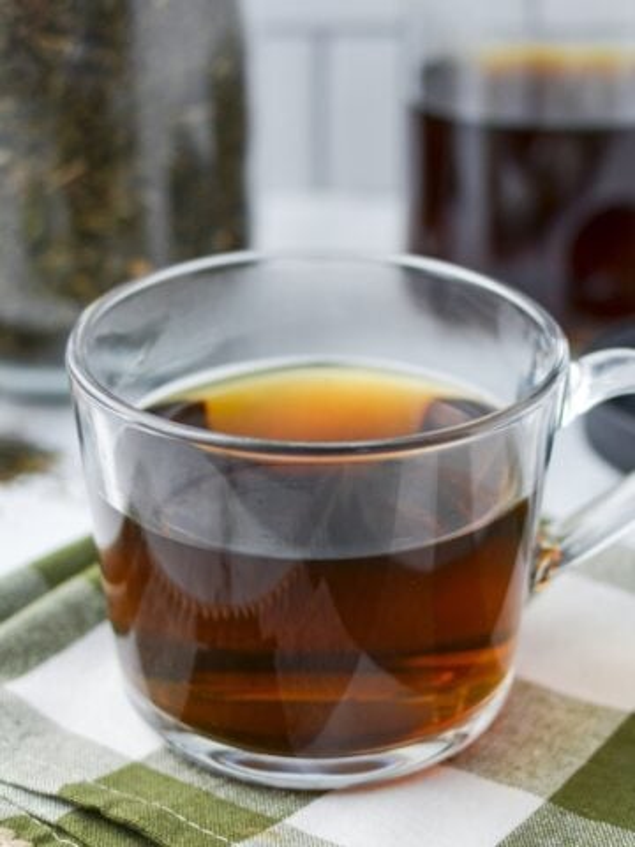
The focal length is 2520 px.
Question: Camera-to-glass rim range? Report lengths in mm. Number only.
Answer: 430

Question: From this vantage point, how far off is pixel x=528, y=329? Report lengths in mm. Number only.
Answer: 491

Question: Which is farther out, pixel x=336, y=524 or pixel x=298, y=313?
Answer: pixel x=298, y=313

